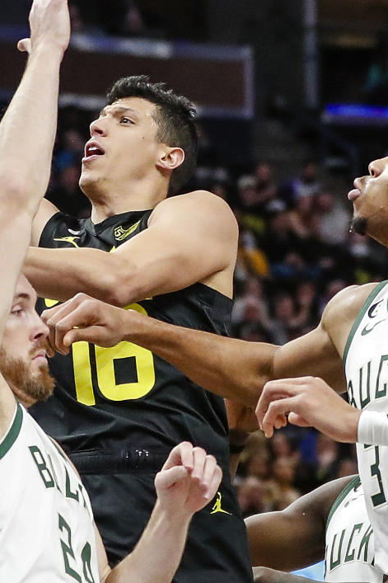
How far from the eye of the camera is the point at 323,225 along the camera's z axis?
19.8 metres

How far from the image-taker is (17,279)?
3.80m

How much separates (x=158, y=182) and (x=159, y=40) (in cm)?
1786

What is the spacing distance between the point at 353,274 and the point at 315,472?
5.57 metres

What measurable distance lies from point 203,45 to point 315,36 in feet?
10.7

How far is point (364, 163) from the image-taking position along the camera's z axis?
2178 cm

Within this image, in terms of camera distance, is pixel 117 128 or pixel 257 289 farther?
pixel 257 289

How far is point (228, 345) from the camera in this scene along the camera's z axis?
4747 millimetres

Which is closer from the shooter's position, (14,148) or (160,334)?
(14,148)

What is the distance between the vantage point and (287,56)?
82.0ft

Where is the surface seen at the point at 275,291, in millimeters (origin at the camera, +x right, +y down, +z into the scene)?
(944, 1, 17513)

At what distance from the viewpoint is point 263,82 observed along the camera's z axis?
24.5 meters

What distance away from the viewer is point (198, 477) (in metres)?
3.83

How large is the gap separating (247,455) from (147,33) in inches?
460

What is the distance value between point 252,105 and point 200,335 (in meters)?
18.8

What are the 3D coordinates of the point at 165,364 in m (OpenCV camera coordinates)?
(-0.09, 0.24, 4.88)

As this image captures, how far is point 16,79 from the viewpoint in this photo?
21158 millimetres

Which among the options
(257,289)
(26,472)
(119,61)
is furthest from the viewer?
(119,61)

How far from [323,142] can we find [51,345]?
1899cm

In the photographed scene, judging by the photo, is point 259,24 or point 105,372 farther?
point 259,24

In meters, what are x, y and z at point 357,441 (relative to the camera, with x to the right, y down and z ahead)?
(0.42, 0.39, 3.92)

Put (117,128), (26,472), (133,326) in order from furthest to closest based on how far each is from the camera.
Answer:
(117,128) > (133,326) > (26,472)

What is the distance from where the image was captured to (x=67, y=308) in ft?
14.0
